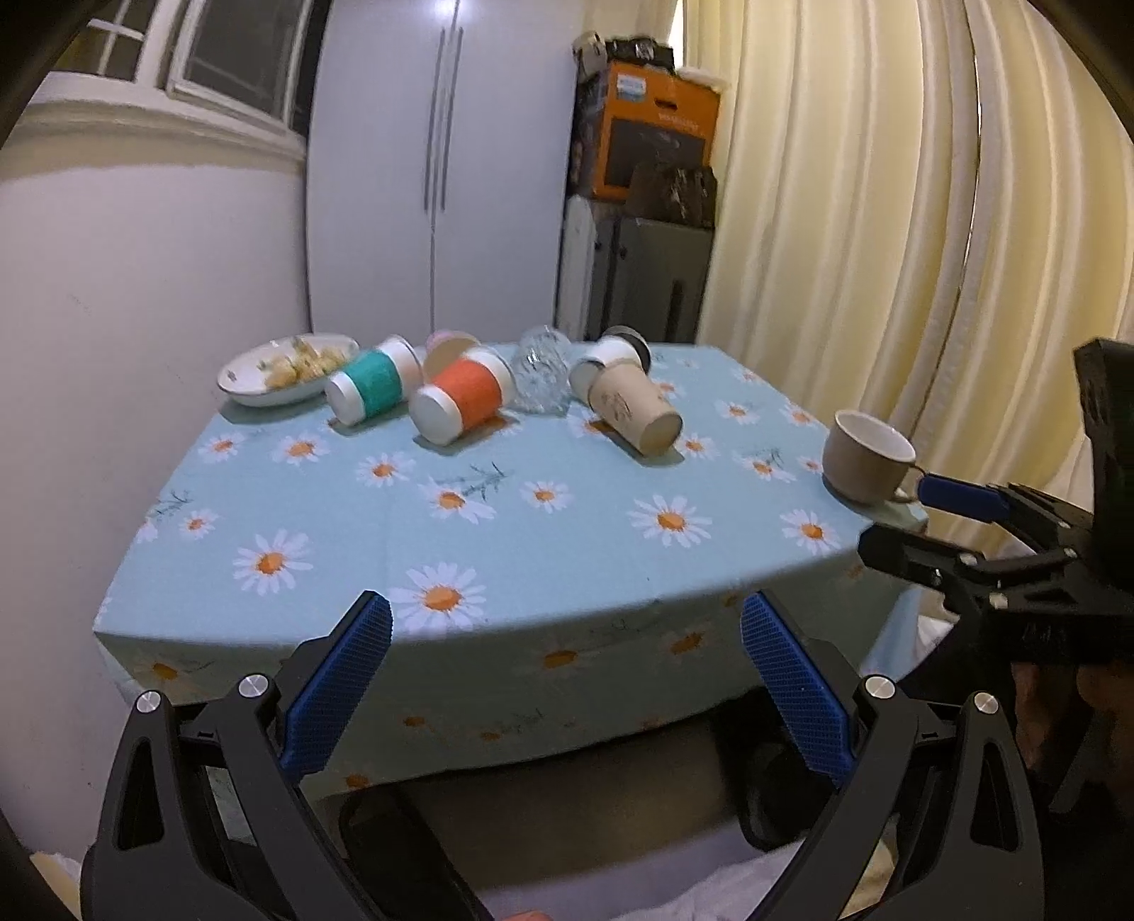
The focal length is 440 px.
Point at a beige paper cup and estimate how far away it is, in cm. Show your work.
Pixel: (624, 394)
Endpoints: (600, 372), (672, 443)
Size in the image = √((672 - 600)² + (443 - 372)²) = 101 px
True size ≈ 10.2 cm
Depth = focal length × true size / size in the image = 440 × 10.2 / 101 = 44.4 cm
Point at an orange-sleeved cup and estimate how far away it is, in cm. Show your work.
Pixel: (466, 394)
Endpoints: (442, 371), (482, 422)
Size in the image = √((482 - 442)² + (422 - 371)²) = 65 px
True size ≈ 6.3 cm
Depth = focal length × true size / size in the image = 440 × 6.3 / 65 = 42.6 cm
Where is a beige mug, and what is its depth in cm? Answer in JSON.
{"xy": [868, 458], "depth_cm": 34.5}
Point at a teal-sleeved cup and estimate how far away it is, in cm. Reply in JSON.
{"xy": [380, 378], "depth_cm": 40.9}
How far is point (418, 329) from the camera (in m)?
1.637
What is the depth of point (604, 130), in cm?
113.6
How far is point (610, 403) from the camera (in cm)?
42.4
